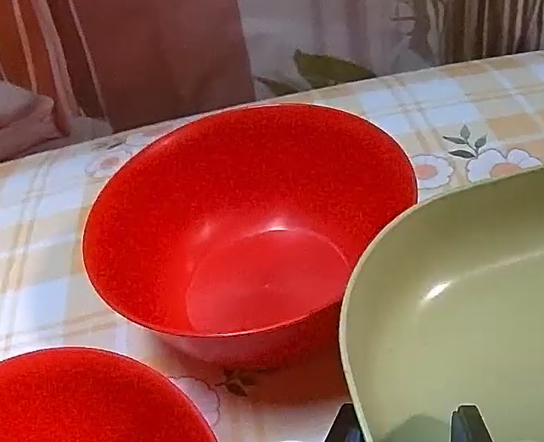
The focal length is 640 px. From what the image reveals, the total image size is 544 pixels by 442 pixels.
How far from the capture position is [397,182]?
0.230m

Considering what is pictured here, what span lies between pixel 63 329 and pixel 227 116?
11.9cm

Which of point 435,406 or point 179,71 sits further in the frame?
point 179,71

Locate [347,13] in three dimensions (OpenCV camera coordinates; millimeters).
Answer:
(51, -154, 448)

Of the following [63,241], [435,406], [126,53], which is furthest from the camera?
[126,53]

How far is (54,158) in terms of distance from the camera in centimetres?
39.3

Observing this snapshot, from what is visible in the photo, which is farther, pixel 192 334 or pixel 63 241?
pixel 63 241

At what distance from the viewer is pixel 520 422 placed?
6.26 inches

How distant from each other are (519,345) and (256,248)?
5.29 inches

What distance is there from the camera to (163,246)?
0.881ft

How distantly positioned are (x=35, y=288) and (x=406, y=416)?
0.675 ft

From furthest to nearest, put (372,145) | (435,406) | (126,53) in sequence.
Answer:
(126,53) > (372,145) > (435,406)

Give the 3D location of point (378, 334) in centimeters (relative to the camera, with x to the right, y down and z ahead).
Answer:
(3.0, 3.3, 17.8)

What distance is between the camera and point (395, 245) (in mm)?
184

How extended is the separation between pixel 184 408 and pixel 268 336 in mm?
39

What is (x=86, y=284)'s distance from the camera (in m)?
0.291

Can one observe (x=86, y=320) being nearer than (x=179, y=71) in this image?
Yes

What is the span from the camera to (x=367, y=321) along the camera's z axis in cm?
17.6

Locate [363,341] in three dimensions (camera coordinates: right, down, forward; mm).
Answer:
(25, 34, 173)

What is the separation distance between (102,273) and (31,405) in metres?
0.056

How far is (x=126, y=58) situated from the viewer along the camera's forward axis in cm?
45.9

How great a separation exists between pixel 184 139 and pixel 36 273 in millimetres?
107

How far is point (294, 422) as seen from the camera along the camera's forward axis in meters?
0.218
